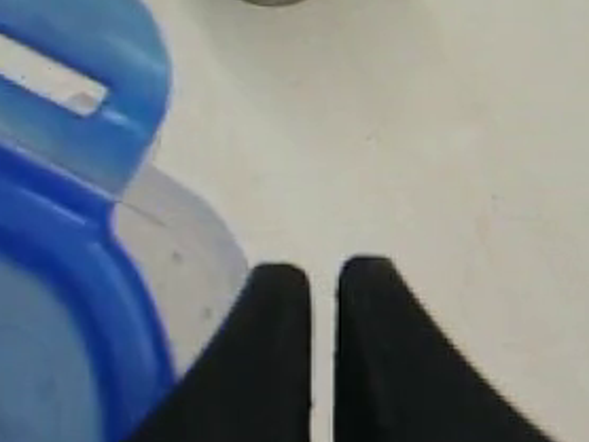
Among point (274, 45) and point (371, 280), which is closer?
point (371, 280)

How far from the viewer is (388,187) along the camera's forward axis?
1.252ft

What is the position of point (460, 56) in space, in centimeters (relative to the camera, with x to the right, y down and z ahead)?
(6.7, -6.7, 41.8)

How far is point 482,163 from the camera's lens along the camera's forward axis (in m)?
0.402

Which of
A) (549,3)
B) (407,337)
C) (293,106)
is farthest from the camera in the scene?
(549,3)

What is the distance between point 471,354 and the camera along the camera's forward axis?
370 millimetres

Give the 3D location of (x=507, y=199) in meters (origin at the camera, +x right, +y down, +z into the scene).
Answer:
(0.081, -0.008, 0.400)

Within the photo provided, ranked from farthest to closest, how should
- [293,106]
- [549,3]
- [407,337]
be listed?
[549,3] > [293,106] > [407,337]

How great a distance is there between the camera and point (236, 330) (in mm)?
98

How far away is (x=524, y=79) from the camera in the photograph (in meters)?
0.426

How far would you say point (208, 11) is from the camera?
1.247ft

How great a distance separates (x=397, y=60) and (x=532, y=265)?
0.305ft

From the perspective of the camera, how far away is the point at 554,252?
1.311ft

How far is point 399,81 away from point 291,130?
5.4 cm

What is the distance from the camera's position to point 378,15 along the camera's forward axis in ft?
1.345

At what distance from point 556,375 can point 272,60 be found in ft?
0.498

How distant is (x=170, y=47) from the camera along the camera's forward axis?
36.8 centimetres

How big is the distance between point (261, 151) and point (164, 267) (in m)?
0.057

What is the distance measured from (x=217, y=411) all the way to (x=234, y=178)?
27.7cm

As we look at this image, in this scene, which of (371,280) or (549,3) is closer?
(371,280)

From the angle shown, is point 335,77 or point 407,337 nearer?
point 407,337

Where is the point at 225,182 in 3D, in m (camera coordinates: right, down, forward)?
(-0.024, -0.013, 0.357)

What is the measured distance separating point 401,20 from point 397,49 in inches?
0.60
